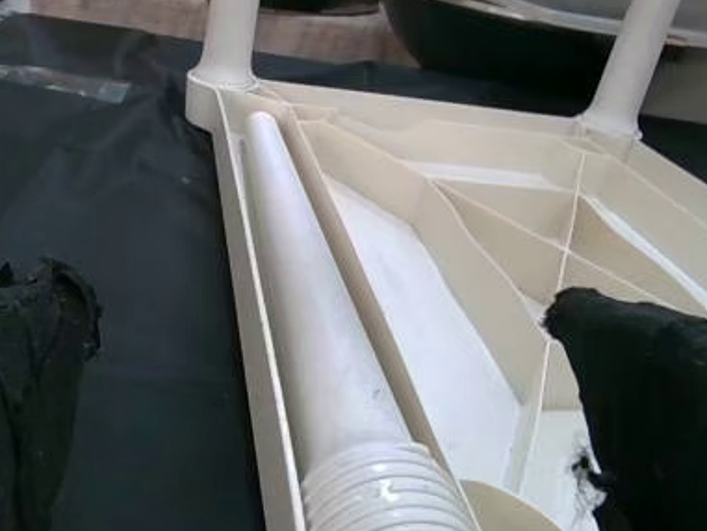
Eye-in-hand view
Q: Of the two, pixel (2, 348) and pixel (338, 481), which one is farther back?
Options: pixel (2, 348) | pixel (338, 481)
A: pixel (338, 481)
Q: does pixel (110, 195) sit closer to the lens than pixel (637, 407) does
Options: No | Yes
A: No
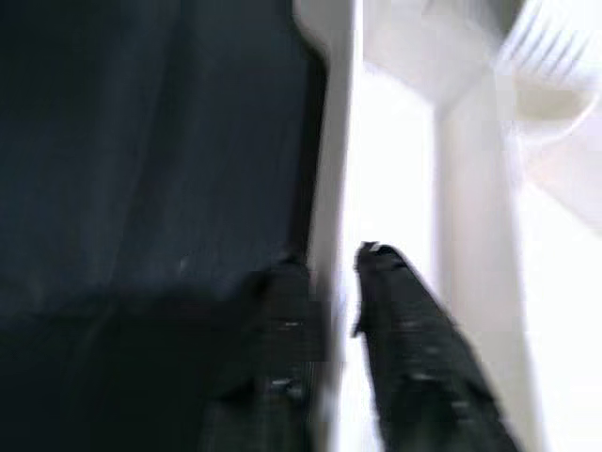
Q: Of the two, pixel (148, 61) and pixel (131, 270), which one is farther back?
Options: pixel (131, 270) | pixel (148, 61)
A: pixel (148, 61)
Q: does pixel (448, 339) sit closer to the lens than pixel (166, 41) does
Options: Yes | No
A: Yes
